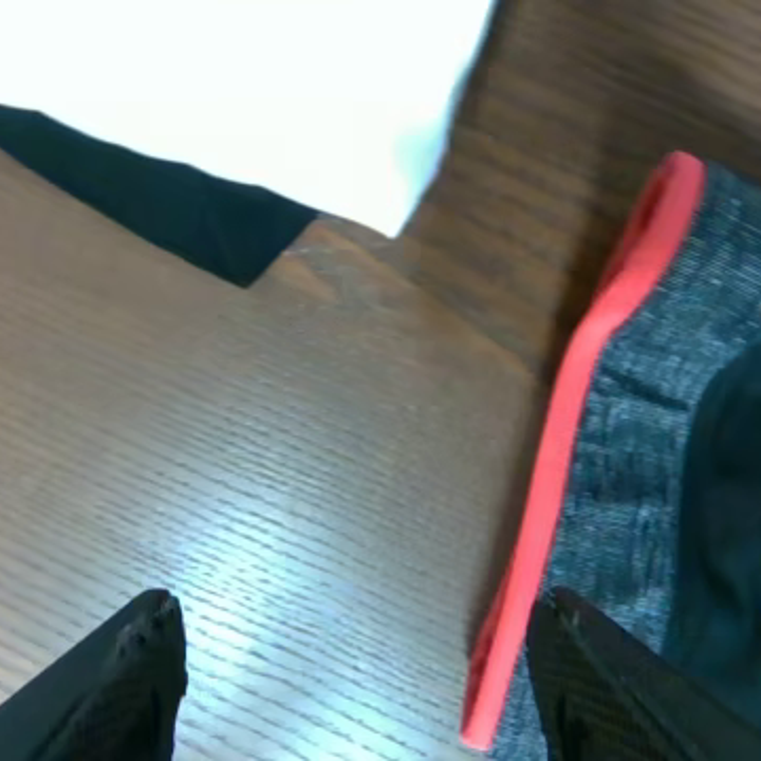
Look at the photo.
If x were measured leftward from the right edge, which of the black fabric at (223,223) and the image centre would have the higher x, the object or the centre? the object
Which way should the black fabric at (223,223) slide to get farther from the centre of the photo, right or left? left
